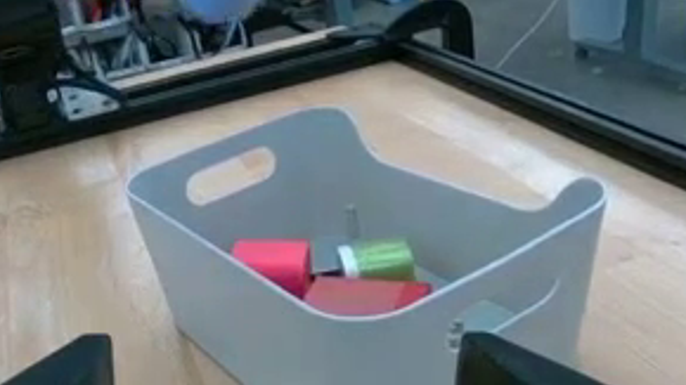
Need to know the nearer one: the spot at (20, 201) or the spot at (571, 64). the spot at (20, 201)
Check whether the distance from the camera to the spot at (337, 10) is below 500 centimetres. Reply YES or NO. YES
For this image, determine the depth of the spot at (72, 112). 71.8 centimetres
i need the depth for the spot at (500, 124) 61.0 centimetres
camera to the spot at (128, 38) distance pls 236.1 centimetres
